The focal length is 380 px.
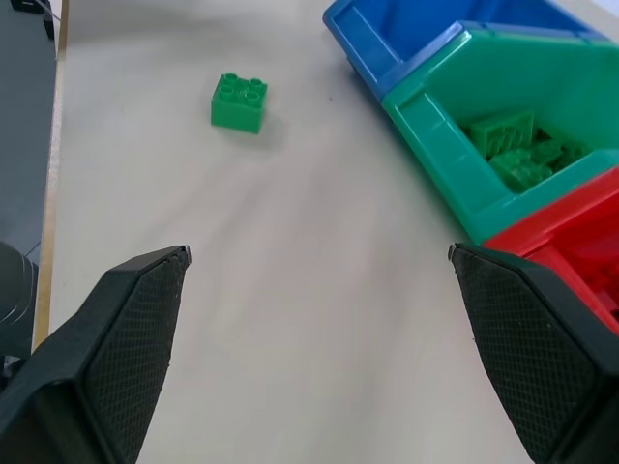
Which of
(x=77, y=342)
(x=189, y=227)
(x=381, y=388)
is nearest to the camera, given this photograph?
(x=77, y=342)

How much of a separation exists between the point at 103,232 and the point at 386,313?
0.463ft

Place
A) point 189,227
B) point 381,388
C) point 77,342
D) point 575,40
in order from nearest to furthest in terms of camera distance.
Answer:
1. point 77,342
2. point 381,388
3. point 189,227
4. point 575,40

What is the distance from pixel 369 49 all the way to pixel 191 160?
151 mm

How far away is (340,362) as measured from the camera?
16.6 cm

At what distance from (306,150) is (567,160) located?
0.628 ft

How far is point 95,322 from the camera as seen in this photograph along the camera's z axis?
6.1cm

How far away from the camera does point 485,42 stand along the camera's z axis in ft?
0.75

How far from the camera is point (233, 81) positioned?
0.797 ft

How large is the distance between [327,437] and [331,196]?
12.8cm

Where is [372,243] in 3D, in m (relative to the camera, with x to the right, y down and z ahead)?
(0.038, 0.007, 0.211)

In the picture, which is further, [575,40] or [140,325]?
[575,40]

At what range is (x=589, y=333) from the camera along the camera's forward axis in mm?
60

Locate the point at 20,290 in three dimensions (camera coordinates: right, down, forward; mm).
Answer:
(-281, 60, 378)

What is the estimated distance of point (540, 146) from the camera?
10.93 inches

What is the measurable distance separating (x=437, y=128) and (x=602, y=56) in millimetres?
153

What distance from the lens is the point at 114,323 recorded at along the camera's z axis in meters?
0.06

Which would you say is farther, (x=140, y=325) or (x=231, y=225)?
(x=231, y=225)

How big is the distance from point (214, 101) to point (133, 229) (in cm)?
9.5

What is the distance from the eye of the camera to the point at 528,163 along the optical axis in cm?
24.2

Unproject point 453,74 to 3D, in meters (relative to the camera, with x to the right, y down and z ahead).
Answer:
(0.094, -0.098, 0.239)

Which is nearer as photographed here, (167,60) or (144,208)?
(144,208)

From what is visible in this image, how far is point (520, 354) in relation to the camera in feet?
0.23
